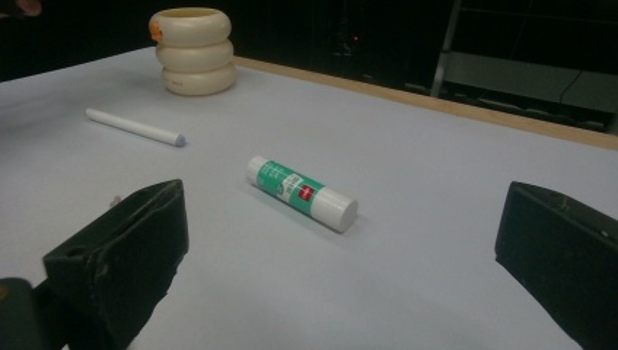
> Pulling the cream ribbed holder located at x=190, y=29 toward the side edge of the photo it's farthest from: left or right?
right
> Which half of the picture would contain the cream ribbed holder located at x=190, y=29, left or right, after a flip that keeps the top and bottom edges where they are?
right
